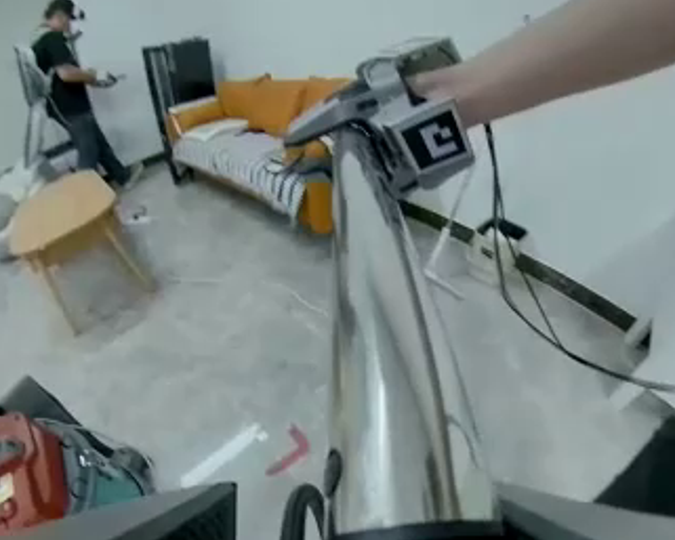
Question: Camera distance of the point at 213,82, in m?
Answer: around 2.486 m

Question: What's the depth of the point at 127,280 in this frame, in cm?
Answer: around 147.0 cm

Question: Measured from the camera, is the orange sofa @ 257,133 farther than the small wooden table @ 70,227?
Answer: yes

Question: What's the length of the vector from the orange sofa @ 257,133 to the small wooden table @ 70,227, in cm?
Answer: around 129.6 cm

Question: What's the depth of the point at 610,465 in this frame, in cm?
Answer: around 69.9 cm

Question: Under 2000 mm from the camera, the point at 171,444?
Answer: yes

